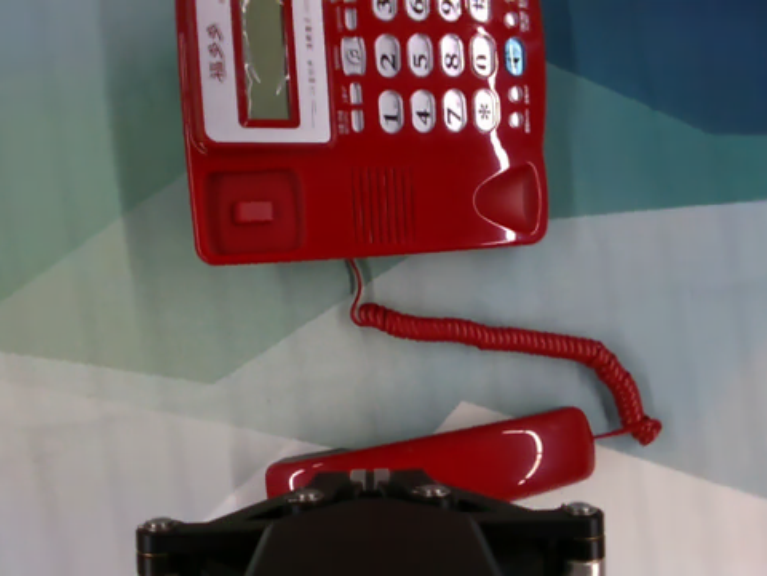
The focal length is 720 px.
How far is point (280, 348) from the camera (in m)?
0.446
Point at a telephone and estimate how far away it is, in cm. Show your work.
Pixel: (363, 104)
Opposite edges: (185, 132), (544, 124)
Size in pixels = sqrt((544 - 185)^2 + (132 - 124)^2) = 359 px
Actual size: about 20.5 cm
Depth = focal length * actual size / size in pixels = 720 * 20.5 / 359 = 41.1 cm
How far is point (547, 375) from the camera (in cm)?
45.1
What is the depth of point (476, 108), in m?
0.412
